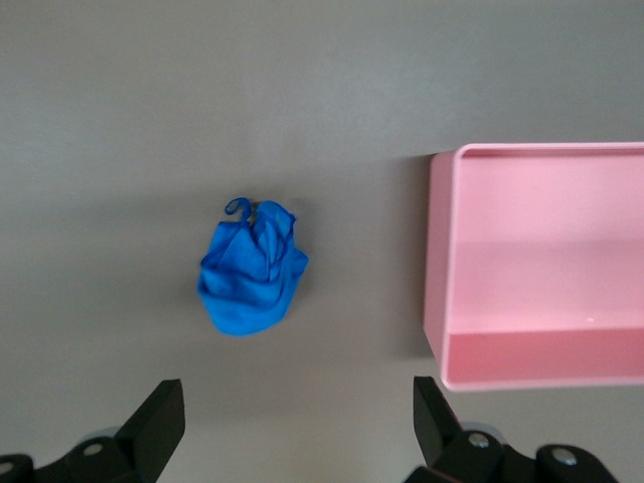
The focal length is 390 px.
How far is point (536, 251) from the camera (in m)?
0.451
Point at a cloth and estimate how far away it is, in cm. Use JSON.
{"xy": [254, 266], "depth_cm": 39.0}
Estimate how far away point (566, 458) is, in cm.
9.3
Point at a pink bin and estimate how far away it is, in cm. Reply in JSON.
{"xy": [535, 287], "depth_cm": 46.2}
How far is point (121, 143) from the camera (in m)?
0.409
